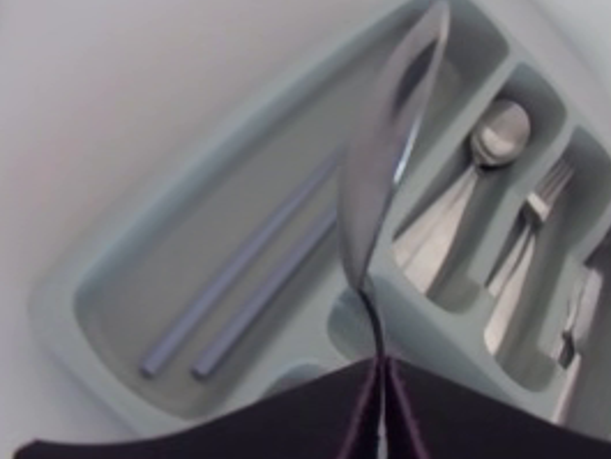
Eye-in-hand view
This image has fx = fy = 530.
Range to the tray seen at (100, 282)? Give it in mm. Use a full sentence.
The tray seen at (100, 282) appears at a camera distance of 206 millimeters.
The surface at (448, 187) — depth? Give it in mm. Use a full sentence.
Seen from the camera, the surface at (448, 187) lies at a depth of 332 millimeters.
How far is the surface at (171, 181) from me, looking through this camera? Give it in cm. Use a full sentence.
In camera coordinates, the surface at (171, 181) has a depth of 21.1 centimeters.
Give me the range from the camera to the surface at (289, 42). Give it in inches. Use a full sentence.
The estimated depth of the surface at (289, 42) from the camera is 13.0 inches.
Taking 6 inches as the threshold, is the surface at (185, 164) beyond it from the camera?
yes
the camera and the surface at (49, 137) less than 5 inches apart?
no
